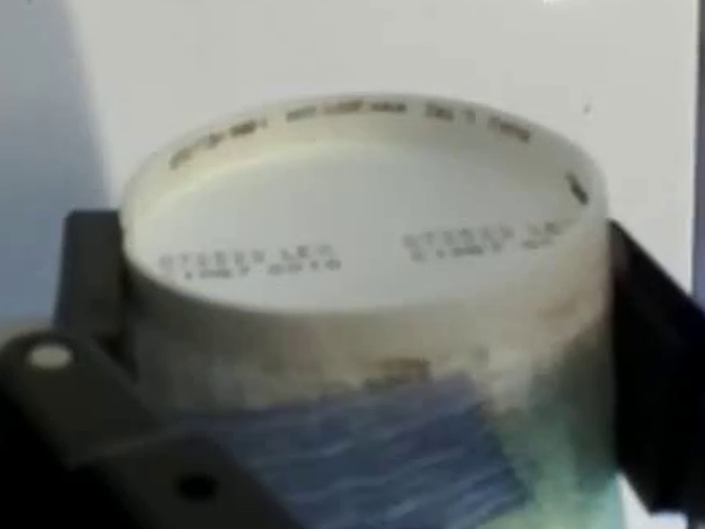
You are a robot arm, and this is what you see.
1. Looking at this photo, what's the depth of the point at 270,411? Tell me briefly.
Approximately 13.9 centimeters.
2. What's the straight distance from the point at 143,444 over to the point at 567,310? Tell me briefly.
Just about 6.0 centimeters.
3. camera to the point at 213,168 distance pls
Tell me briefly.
Looks like 17.2 centimeters.
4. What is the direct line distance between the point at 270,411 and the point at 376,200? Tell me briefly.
About 3.8 centimeters apart.
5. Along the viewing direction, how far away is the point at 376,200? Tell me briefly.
Roughly 16.5 centimeters.
